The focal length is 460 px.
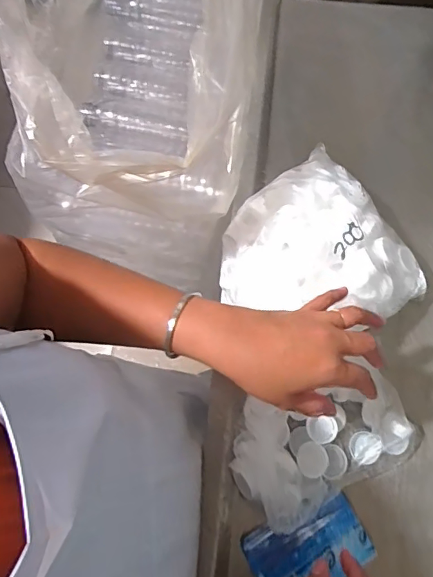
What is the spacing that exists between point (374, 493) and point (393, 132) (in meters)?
0.803

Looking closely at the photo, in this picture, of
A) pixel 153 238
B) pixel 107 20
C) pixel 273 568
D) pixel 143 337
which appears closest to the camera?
pixel 143 337

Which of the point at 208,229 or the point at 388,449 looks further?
the point at 208,229

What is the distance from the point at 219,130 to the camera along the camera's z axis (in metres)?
0.420

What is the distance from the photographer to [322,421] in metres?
0.503

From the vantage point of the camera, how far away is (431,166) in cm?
105.8

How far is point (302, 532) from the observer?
19.05 inches

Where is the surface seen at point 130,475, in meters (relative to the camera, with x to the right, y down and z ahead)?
(-0.051, 0.113, 0.321)

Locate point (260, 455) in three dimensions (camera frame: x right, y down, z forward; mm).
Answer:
(47, 156, 477)

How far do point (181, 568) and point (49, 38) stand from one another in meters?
0.483

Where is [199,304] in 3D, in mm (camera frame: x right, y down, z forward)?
(-11, 9, 387)

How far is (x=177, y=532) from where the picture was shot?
1.290 ft

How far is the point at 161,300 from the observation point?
0.392 meters

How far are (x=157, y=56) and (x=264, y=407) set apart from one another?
1.764 ft

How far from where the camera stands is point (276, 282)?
19.40 inches

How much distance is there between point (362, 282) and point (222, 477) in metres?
0.240

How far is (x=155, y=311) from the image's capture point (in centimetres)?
38.6

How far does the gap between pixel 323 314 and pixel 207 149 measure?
0.631 ft

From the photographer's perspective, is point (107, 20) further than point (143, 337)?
Yes

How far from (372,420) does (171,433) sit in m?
0.215

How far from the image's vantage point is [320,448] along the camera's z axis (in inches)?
19.41

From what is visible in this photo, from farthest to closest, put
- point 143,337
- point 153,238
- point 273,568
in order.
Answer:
point 153,238, point 273,568, point 143,337

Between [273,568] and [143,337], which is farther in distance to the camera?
[273,568]
